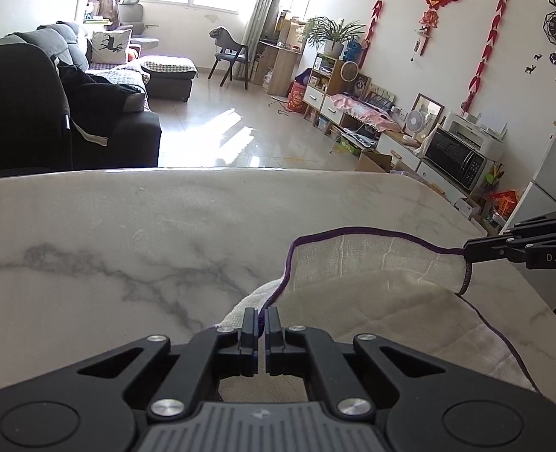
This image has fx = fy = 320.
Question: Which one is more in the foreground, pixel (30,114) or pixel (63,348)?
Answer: It's pixel (63,348).

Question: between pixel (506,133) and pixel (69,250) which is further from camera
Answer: Pixel (506,133), it's more distant.

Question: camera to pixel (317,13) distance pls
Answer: 351 cm from the camera.

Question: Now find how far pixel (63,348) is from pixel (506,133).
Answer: 250 cm or so.

